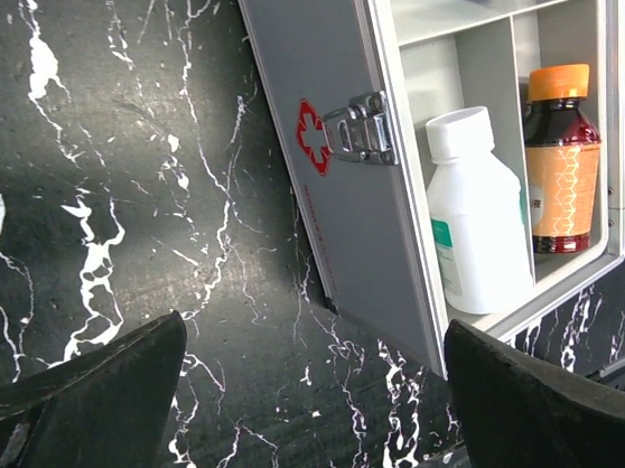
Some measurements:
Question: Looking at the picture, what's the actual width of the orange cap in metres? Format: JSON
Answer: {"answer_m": 0.016}

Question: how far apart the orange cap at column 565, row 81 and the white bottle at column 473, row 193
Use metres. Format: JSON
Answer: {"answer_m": 0.086}

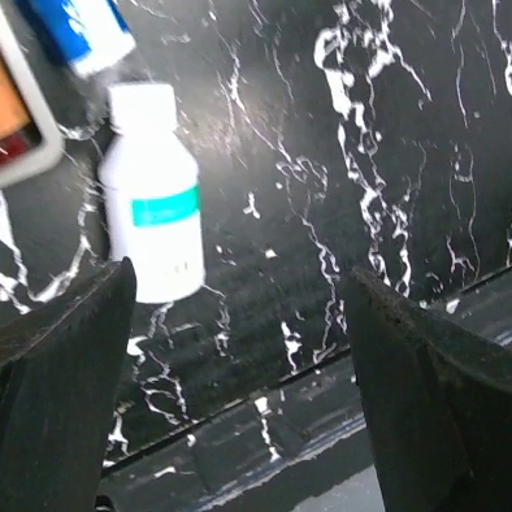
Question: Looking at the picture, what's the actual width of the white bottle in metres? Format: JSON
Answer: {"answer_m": 0.042}

